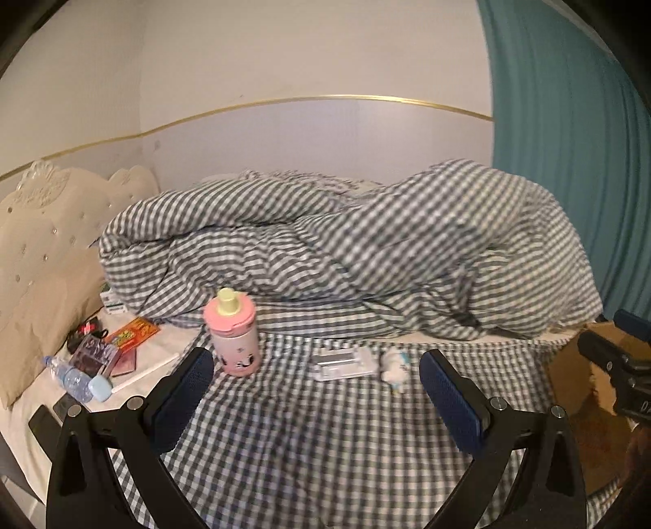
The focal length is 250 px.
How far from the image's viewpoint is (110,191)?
0.946 m

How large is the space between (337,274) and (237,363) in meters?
0.231

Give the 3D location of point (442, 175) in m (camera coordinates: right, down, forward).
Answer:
(0.217, -0.178, 0.366)

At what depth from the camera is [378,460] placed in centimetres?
26.8

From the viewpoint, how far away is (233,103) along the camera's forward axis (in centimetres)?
104.2

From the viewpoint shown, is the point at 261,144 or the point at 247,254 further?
the point at 261,144

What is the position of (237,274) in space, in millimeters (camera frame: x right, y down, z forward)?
(-151, -8, 462)

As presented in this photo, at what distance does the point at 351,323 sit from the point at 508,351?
13.65 inches

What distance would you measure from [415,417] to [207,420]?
1.053 ft

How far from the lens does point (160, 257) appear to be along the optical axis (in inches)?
18.60

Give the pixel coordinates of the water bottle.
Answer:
[77,381]

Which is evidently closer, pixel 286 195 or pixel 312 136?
pixel 286 195

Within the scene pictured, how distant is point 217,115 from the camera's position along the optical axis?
1078 mm

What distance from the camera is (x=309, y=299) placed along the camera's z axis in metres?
0.477

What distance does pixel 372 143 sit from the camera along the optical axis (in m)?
1.074

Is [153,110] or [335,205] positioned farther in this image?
[153,110]

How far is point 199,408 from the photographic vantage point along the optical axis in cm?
33.2

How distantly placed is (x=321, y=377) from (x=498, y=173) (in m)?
0.521
